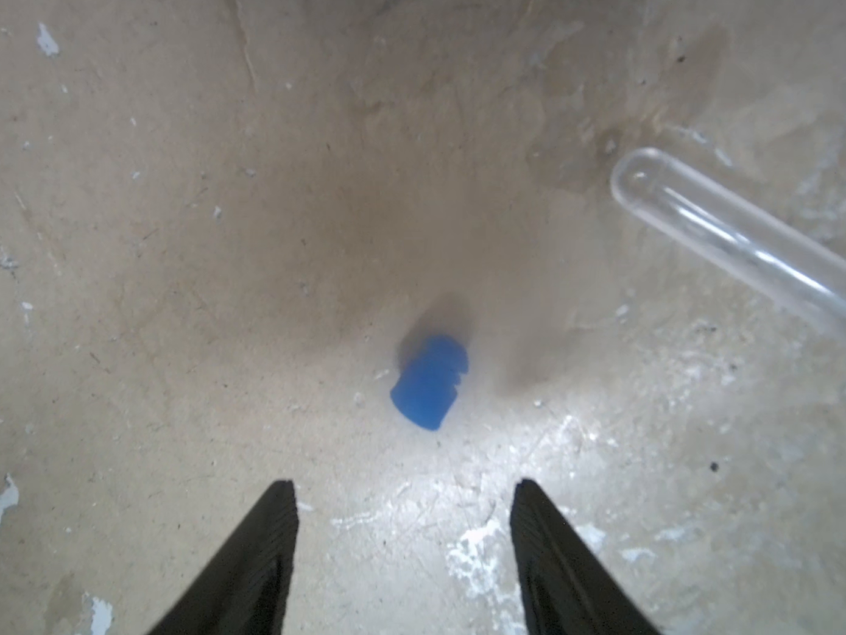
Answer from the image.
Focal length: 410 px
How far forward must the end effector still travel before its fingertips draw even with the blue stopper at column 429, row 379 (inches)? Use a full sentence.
The forward distance from the fingertips along the approach axis to the blue stopper at column 429, row 379 is 0.8 inches.
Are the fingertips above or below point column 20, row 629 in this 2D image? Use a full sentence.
The fingertips appear above point column 20, row 629 in the 2D image.
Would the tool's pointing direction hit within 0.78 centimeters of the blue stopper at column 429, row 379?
No
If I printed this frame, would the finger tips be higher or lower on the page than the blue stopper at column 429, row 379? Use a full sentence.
The finger tips are lower in the frame.
